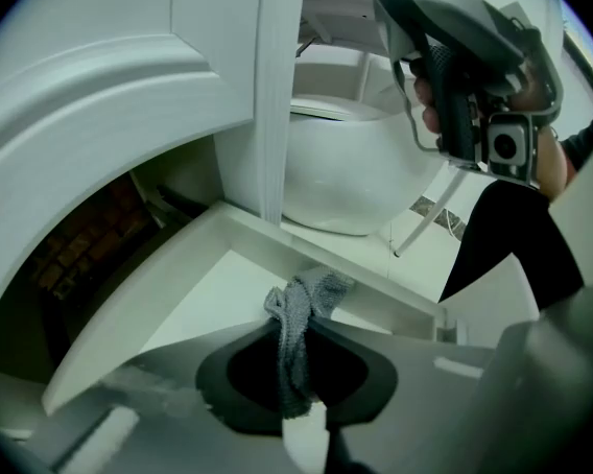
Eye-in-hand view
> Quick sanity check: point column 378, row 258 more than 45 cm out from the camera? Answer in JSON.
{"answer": true}
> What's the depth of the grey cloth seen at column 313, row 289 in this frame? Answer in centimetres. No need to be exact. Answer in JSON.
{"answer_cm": 11}
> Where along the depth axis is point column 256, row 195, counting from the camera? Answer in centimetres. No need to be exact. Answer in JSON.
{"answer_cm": 14}
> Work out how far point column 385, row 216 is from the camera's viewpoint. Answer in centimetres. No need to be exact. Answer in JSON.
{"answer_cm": 53}
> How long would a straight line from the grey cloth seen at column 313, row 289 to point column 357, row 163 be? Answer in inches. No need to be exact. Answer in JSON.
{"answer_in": 15}
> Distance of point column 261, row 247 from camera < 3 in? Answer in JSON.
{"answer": false}
